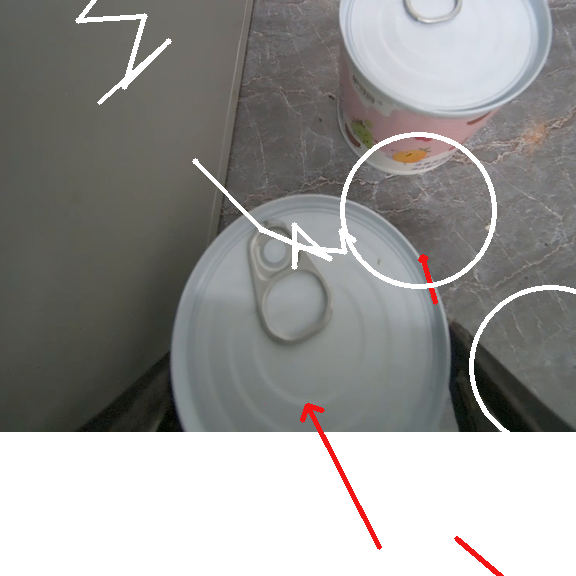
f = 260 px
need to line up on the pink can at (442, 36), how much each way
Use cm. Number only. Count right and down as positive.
[+4.4, -9.2]

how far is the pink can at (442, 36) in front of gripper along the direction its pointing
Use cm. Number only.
4.8

